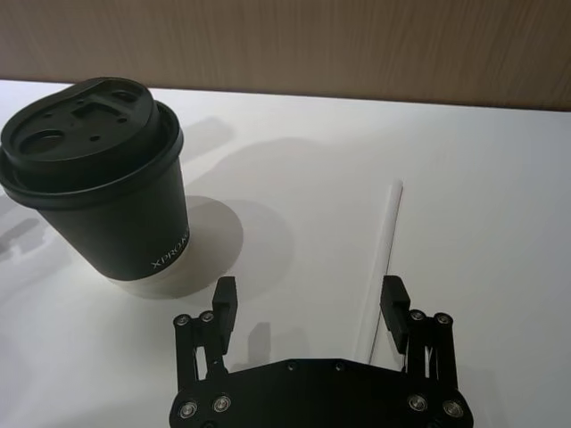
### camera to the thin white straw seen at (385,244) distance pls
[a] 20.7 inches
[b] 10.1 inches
[b] 10.1 inches

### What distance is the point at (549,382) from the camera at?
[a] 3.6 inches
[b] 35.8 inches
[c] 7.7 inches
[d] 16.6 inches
[c] 7.7 inches

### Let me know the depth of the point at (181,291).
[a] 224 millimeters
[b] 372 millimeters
[a] 224 millimeters

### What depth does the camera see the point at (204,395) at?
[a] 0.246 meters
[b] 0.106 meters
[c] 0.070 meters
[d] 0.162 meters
[b] 0.106 meters

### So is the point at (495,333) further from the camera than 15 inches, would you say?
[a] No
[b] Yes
[a] No

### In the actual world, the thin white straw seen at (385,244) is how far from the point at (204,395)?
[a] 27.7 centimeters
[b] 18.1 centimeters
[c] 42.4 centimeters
[b] 18.1 centimeters

